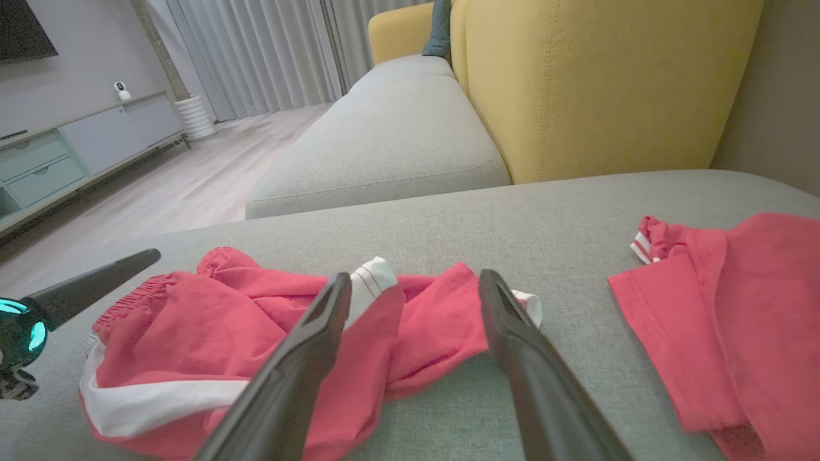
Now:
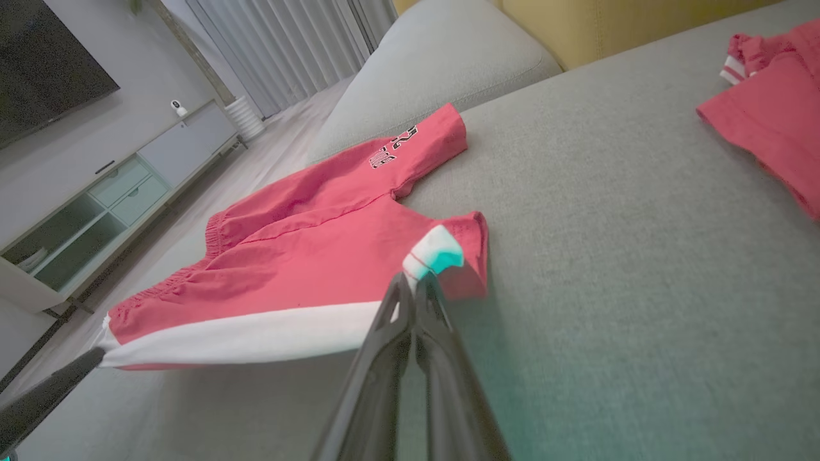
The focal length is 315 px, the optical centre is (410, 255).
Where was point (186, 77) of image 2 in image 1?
[140, 62]
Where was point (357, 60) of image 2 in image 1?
[327, 92]
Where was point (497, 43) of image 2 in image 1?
[456, 132]
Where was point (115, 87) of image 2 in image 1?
[52, 52]
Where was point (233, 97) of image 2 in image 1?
[188, 94]
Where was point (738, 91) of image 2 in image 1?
[641, 274]
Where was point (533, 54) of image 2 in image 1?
[486, 152]
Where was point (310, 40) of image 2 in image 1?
[284, 60]
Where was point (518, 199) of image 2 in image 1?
hidden
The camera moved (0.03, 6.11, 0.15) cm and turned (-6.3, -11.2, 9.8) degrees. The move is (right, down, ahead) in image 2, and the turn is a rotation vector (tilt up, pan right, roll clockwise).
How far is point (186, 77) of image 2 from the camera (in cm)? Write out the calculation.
Same point in image 1: (140, 62)
Lens distortion: too large to triangulate
Depth: about 290.6 cm
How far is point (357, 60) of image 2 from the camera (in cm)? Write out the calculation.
Same point in image 1: (327, 92)
Lens distortion: small
Corrected for the turn = (327, 92) rotated by (6.3, 11.2, -9.8) degrees = (357, 65)
Shift in y = 65 - 60 = 5 px, too small to triangulate
Depth: about 340.3 cm
